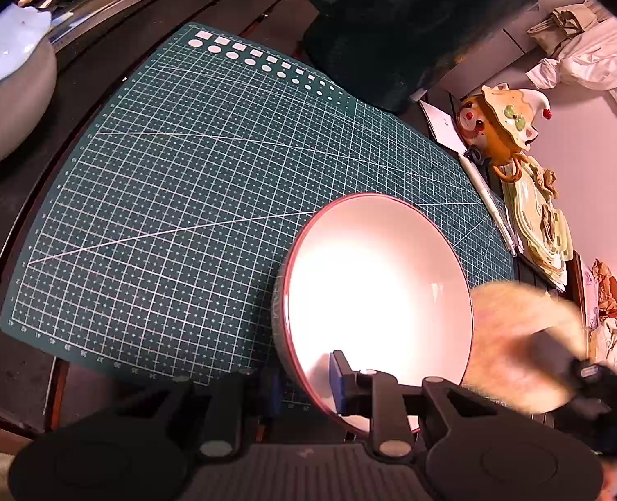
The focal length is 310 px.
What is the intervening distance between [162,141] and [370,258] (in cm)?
15.2

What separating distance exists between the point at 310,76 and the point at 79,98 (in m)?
0.209

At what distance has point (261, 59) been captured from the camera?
245 mm

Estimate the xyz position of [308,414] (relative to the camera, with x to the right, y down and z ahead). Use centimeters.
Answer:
(0.0, 9.7, 16.3)

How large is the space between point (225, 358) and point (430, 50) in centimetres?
30.9

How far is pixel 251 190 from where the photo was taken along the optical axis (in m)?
0.195

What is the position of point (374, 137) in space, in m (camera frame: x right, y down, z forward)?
(0.062, -0.110, 0.274)

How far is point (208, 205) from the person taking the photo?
0.178 metres

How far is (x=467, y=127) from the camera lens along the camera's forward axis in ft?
1.154

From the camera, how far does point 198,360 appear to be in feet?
0.481

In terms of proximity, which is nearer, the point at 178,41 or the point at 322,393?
the point at 322,393

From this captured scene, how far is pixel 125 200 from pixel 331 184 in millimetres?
146

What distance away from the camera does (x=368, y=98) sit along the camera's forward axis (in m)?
0.284

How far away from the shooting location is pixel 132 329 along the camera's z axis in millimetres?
136

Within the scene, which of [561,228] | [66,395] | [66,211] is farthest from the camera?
[561,228]

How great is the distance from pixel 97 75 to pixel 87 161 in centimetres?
9.2

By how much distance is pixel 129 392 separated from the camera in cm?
12.5

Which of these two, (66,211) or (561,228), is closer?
(66,211)

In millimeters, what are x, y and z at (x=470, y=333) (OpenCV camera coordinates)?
(92, 45, 150)

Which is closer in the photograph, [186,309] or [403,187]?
[186,309]

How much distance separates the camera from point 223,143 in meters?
0.196

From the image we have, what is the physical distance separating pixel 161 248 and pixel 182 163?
0.059 metres

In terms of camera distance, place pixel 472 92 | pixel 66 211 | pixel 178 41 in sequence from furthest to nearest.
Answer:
pixel 472 92 > pixel 178 41 > pixel 66 211
